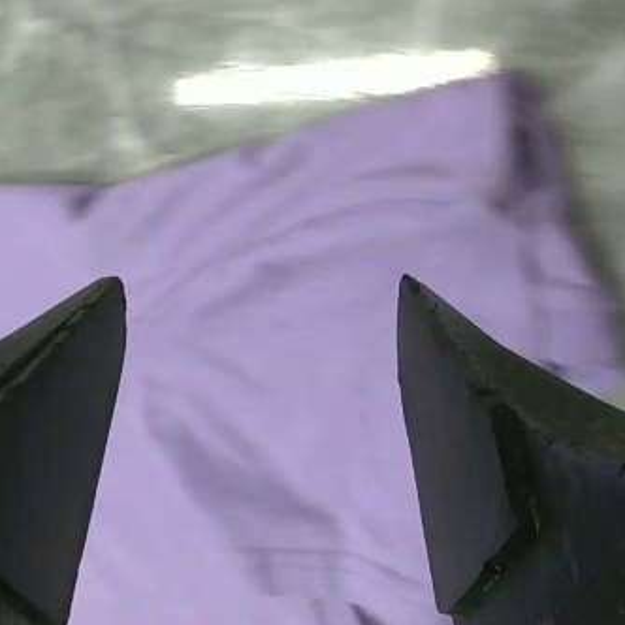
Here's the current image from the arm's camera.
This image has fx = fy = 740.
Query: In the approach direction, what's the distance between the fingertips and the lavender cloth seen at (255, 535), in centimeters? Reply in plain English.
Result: Still 1.5 centimetres.
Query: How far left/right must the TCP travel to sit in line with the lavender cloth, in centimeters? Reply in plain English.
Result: Around 0.8 centimetres left.
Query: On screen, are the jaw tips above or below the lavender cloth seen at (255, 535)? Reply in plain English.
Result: In the camera image, the jaw tips are above the lavender cloth seen at (255, 535).
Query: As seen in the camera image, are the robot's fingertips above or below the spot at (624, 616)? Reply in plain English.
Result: In the camera image, the robot's fingertips are above the spot at (624, 616).
